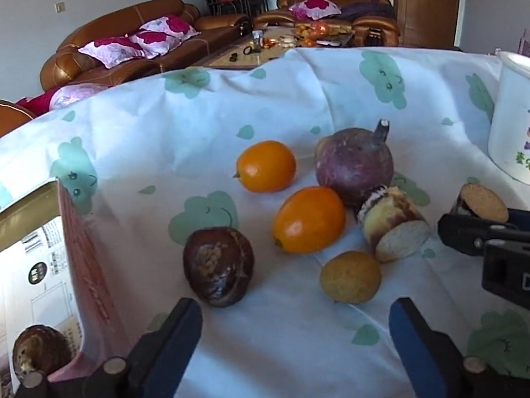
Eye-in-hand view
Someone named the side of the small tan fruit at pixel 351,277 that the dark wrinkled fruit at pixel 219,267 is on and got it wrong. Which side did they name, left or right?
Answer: right
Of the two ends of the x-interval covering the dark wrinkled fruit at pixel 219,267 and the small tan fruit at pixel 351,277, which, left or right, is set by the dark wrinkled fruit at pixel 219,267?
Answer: left
